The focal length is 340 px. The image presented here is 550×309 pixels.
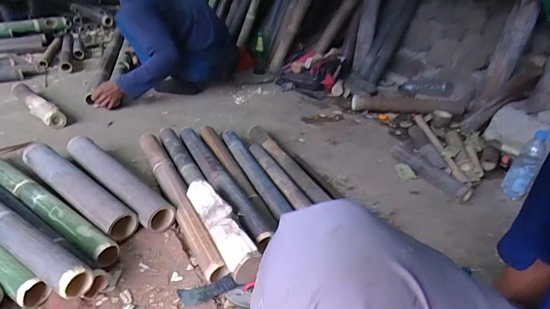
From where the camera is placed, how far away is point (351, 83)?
5.229 feet

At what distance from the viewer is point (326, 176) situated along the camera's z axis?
108.2cm

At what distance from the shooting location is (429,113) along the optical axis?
139.7 cm

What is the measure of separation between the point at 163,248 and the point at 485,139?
116.0cm

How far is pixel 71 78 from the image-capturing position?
5.389 ft

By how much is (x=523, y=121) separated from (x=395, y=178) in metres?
0.506

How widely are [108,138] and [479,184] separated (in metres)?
1.278

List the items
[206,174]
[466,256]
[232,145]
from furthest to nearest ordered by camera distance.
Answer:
[232,145] > [206,174] > [466,256]

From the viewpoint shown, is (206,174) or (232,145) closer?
(206,174)

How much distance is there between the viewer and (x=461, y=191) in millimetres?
999

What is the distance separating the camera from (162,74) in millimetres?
1532

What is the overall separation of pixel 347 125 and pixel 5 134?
1232mm

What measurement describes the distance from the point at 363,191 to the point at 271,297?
0.865 meters

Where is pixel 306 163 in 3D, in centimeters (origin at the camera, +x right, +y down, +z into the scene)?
(10.8, 2.9, 114.1)

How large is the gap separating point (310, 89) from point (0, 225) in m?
1.293

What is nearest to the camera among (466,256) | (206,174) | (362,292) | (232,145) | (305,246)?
(362,292)

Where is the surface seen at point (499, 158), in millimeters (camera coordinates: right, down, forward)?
(755, 14, 1128)

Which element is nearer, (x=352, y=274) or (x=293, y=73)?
(x=352, y=274)

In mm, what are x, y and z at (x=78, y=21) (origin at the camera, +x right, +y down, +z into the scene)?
(-1390, -939, 2393)

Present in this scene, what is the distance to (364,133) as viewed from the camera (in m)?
1.331

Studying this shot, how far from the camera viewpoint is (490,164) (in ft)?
3.678

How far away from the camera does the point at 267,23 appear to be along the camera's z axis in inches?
71.58

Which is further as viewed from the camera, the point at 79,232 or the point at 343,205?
the point at 79,232
